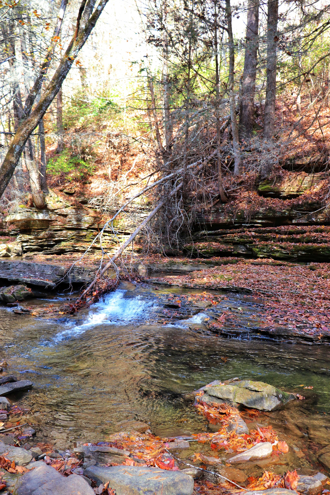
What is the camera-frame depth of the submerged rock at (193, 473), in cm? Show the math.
Opposite edges: (179, 470), (203, 472)
Actual size parallel to the image plane ≈ 21.2 cm
Size in the image = √((203 − 179)² + (472 − 470)²) = 24 px
Focal length ≈ 290 px
Depth = focal length × actual size / size in the image = 290 × 21.2 / 24 = 256.2 cm
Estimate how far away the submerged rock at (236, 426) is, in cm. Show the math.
Opposite edges: (226, 428), (248, 428)
Actual size parallel to the image plane ≈ 23.6 cm
Size in the image = 248 − 226 = 22 px
Depth = focal length × actual size / size in the image = 290 × 23.6 / 22 = 311.1 cm
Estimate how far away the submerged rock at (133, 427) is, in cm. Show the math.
Opposite edges: (116, 424), (149, 427)
Actual size parallel to the image plane ≈ 39.1 cm
Size in the image = √((149 − 116)² + (427 − 424)²) = 33 px
Depth = focal length × actual size / size in the image = 290 × 39.1 / 33 = 343.6 cm
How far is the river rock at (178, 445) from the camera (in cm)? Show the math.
Opposite edges: (164, 444), (189, 444)
Actual size parallel to the image plane ≈ 25.8 cm
Size in the image = 189 − 164 = 25 px
Depth = focal length × actual size / size in the image = 290 × 25.8 / 25 = 299.3 cm
